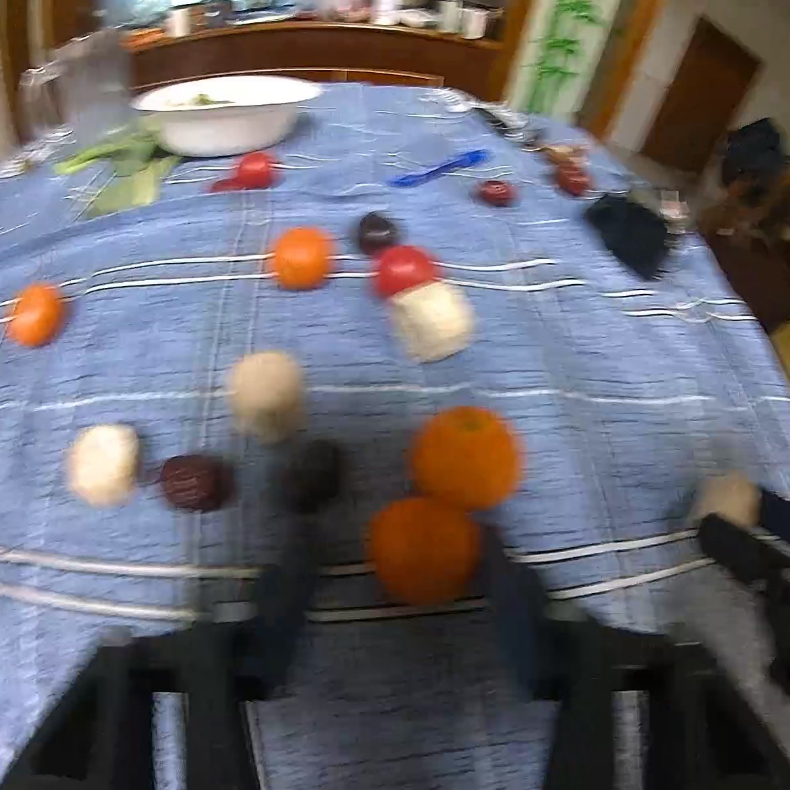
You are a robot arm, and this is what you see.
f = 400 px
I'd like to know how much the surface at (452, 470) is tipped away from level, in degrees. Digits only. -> 35
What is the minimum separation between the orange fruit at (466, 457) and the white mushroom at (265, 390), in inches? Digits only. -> 1.6
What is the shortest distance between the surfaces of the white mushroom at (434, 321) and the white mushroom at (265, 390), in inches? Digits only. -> 1.8
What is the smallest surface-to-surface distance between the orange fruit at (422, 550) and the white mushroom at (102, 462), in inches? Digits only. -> 3.2
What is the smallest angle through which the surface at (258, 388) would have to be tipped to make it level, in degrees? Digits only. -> 12
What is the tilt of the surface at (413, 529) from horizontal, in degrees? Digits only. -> 14
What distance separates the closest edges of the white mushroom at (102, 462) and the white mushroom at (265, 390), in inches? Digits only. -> 1.4
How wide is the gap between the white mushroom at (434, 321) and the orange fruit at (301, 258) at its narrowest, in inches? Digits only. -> 1.6
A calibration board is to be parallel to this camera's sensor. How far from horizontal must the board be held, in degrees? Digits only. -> 34
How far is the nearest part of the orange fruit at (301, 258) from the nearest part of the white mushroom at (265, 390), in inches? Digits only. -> 2.1
